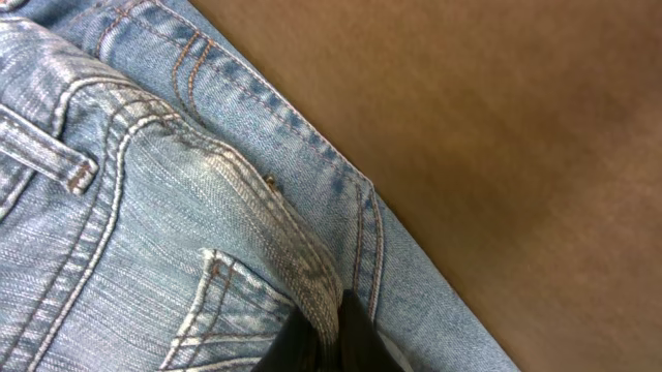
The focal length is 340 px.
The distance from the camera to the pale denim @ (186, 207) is 10.3 cm.
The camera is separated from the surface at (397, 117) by 9.5 cm.
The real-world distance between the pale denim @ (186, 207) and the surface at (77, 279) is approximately 4.3 cm.
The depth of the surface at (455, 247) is 10.1 cm.
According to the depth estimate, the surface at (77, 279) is 10.5 cm from the camera.
